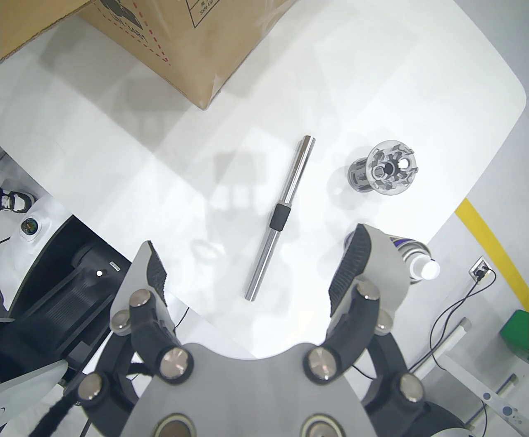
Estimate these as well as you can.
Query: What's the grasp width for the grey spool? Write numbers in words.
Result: Eight centimetres
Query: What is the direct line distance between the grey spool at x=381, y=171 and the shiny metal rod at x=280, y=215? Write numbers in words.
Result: Twelve centimetres
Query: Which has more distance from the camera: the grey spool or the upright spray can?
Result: The grey spool
